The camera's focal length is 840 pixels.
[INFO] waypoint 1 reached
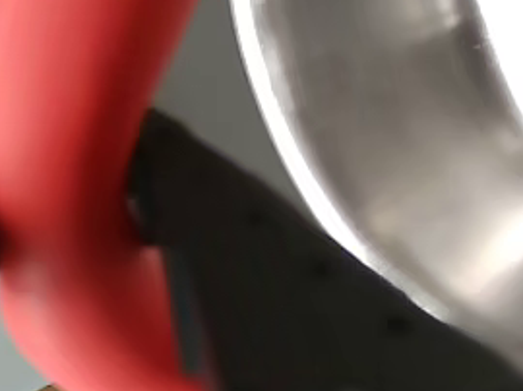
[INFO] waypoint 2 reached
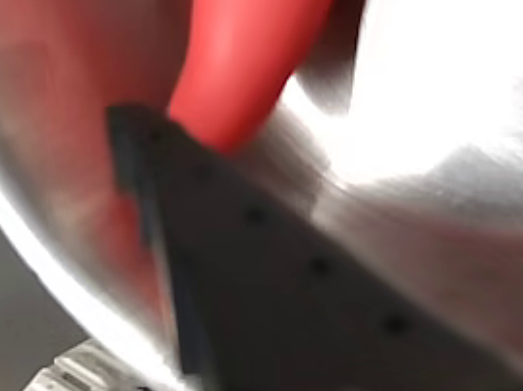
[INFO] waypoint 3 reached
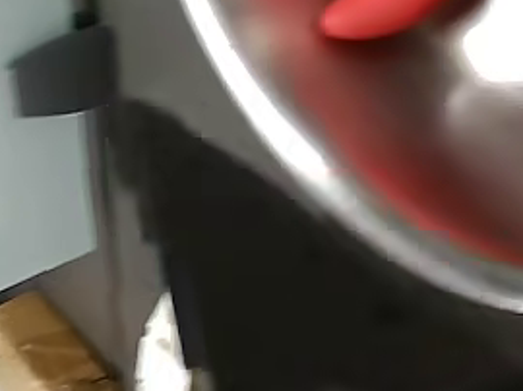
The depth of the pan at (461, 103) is 0.284 m.
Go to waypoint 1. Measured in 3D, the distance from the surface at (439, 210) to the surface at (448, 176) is 0.015 m.
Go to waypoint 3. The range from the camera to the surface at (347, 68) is 0.276 m.
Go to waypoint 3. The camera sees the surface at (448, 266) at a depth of 0.226 m.
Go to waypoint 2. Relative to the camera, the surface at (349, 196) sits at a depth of 0.244 m.
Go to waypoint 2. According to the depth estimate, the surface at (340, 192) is 0.245 m from the camera.
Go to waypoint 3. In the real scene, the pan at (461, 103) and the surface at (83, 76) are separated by 0.276 m, point to point.
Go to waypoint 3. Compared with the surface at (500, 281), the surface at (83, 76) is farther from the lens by 0.279 m.
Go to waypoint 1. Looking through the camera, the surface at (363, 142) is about 0.279 m away.
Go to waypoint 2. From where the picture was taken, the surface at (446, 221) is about 0.231 m away.
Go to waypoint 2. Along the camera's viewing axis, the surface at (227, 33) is 0.209 m out.
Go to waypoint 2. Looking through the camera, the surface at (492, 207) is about 0.224 m away.
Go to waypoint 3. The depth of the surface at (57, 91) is 0.490 m.
